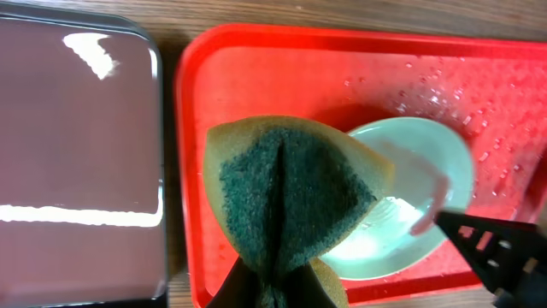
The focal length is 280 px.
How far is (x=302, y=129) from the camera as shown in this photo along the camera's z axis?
77mm

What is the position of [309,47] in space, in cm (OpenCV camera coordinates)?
(2.8, -8.6, 22.1)

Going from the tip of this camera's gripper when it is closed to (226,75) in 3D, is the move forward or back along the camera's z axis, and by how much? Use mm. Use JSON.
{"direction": "forward", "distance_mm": 124}

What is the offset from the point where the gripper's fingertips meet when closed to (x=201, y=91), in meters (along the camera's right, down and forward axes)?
(-0.058, -0.084, 0.125)

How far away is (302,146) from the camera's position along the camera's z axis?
0.074 metres

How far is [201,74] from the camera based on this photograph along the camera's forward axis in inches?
8.50

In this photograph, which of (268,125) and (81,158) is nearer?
(268,125)

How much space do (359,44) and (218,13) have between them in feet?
0.369

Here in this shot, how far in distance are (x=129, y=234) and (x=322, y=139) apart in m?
0.245

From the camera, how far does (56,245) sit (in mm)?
247

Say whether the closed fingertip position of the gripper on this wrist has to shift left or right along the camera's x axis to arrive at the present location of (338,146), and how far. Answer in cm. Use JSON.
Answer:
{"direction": "right", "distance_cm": 1.8}

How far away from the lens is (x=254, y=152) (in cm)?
7.2

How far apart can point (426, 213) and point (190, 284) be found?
0.868 feet

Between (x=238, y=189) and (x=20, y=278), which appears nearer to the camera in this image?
(x=238, y=189)

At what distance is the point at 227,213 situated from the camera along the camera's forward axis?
0.235 ft

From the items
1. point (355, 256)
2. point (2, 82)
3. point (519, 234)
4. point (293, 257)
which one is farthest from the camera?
point (355, 256)

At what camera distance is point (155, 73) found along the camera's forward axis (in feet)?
0.687

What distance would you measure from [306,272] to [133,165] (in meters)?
0.208

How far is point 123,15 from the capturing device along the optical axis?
195 millimetres

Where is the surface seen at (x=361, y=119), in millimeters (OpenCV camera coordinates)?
(79, -33, 254)

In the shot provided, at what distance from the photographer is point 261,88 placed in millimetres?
228

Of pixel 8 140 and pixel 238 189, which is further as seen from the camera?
pixel 8 140

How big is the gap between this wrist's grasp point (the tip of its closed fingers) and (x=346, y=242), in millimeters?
232

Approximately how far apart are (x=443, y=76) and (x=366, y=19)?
93mm

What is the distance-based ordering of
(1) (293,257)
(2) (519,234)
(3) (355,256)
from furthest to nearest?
(3) (355,256), (2) (519,234), (1) (293,257)

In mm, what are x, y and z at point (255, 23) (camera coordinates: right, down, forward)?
(-15, -100, 210)
